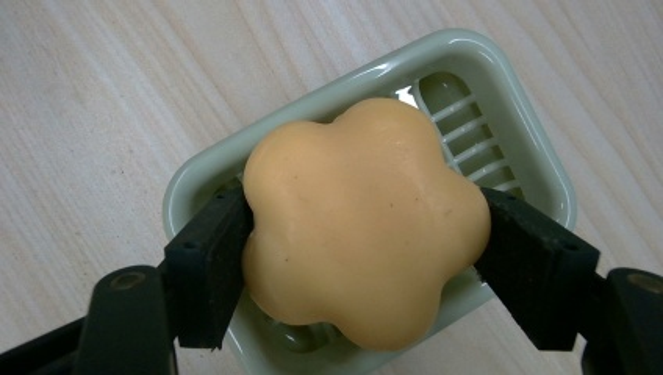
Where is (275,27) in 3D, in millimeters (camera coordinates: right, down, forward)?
(-22, -64, 135)

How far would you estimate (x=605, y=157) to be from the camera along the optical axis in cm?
15.1

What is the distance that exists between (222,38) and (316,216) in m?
0.096

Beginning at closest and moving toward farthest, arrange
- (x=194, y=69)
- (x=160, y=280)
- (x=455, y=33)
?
(x=160, y=280)
(x=455, y=33)
(x=194, y=69)

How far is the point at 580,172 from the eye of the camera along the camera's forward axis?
0.491 ft

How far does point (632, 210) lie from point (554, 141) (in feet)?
0.161

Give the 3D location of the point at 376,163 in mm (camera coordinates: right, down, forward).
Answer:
(10, -5, 76)

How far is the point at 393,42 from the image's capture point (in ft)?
0.461

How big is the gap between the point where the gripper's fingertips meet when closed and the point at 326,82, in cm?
5.6

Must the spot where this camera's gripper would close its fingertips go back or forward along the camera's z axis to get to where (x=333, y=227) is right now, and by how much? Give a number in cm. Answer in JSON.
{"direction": "back", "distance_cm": 3.8}

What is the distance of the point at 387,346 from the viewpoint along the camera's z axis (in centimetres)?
7.3

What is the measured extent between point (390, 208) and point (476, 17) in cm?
11.5

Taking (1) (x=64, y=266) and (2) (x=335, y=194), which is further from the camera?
(1) (x=64, y=266)

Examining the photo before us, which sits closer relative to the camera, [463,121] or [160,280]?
[160,280]

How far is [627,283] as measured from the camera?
0.061 m

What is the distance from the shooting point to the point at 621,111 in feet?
0.499

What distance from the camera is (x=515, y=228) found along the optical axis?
7.7cm

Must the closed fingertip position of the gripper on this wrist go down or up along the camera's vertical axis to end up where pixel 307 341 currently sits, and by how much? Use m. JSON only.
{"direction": "down", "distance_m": 0.048}

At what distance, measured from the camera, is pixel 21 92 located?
125 millimetres

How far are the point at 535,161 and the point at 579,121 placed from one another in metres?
0.057

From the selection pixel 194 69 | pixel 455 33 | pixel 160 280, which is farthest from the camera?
pixel 194 69

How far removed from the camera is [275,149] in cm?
7.8

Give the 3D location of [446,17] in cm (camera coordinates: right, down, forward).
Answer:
(4.9, -7.2, 14.3)

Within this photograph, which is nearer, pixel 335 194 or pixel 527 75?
pixel 335 194

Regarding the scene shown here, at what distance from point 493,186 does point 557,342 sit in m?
0.068

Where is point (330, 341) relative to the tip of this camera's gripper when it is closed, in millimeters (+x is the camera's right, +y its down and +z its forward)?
(-9, 46, 3)

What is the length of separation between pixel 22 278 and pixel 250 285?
4.11 inches
